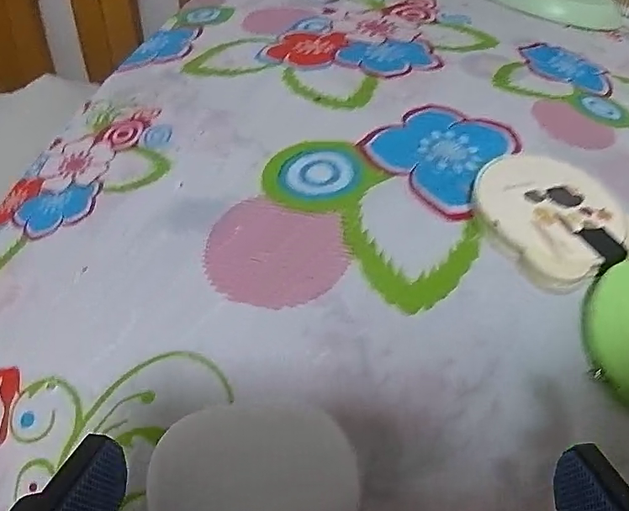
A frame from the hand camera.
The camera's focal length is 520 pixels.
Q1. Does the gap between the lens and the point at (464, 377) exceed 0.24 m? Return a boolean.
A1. False

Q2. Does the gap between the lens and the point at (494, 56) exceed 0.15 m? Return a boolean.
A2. True

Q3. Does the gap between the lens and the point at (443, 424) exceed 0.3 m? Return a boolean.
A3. False

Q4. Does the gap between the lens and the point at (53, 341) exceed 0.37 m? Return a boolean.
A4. False

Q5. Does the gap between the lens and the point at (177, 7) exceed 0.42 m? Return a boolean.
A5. True

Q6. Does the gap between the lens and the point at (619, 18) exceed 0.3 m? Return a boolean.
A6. True

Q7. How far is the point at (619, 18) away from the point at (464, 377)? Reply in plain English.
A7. Estimated: 0.497 m.

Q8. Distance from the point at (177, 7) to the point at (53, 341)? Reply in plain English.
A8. Looks like 0.589 m.

